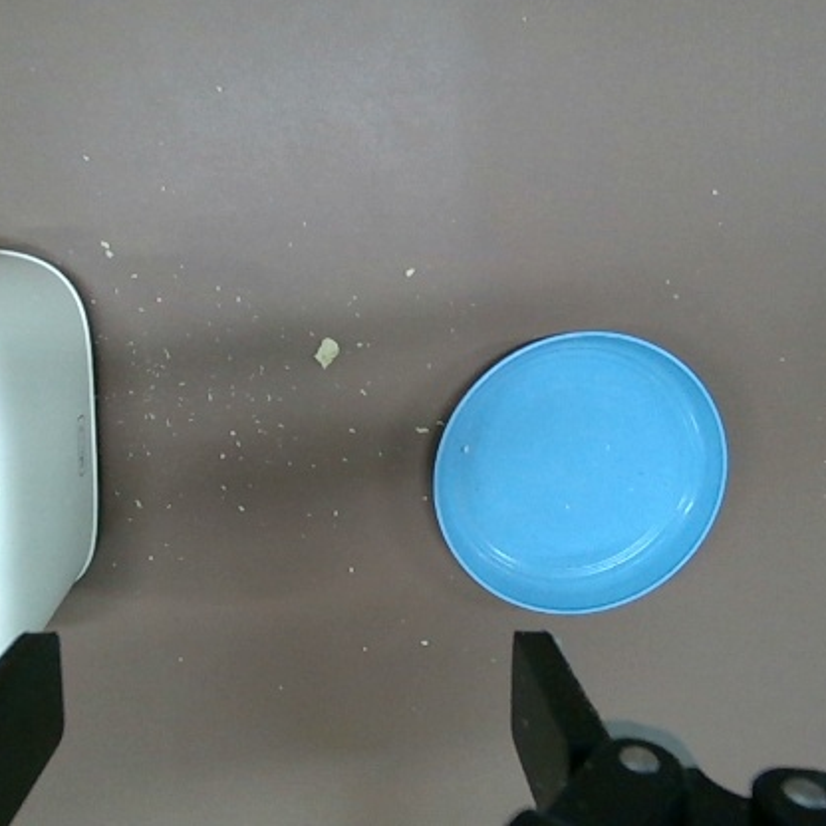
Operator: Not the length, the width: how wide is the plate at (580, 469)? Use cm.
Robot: Somewhere near 19.7 cm.
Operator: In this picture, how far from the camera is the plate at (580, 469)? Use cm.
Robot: Roughly 52.7 cm from the viewpoint.
